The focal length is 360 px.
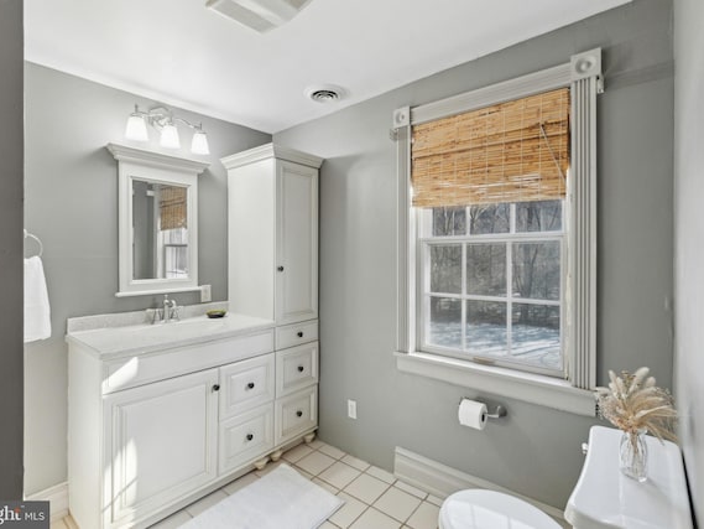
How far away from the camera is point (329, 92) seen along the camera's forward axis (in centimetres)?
228

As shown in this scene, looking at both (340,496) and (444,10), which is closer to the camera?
(444,10)

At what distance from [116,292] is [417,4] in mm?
2216

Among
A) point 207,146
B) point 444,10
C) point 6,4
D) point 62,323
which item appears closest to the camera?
point 6,4

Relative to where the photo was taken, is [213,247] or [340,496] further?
[213,247]

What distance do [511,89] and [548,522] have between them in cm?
185

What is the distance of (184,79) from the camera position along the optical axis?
7.02 feet

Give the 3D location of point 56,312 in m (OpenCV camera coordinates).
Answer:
(-1.58, 0.26, 1.96)

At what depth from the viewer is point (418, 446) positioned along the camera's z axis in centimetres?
211

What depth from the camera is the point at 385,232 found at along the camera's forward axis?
226 centimetres

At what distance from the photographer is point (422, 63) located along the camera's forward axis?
6.48ft

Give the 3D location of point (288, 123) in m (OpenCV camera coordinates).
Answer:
(-0.49, -1.10, 2.80)

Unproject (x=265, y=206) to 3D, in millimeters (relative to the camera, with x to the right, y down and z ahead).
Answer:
(-586, -395, 2446)

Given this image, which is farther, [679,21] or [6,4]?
[679,21]

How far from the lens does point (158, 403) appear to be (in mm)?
1845

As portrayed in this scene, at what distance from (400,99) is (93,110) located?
5.85ft

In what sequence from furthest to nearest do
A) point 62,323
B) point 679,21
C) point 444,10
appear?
point 62,323
point 444,10
point 679,21

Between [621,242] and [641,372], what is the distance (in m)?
0.68

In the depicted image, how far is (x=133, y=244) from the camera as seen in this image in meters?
2.24

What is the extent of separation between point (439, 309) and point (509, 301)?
414 millimetres

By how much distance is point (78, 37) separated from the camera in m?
1.74

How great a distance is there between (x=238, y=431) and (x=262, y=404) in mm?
209

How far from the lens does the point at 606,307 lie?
1.51 meters
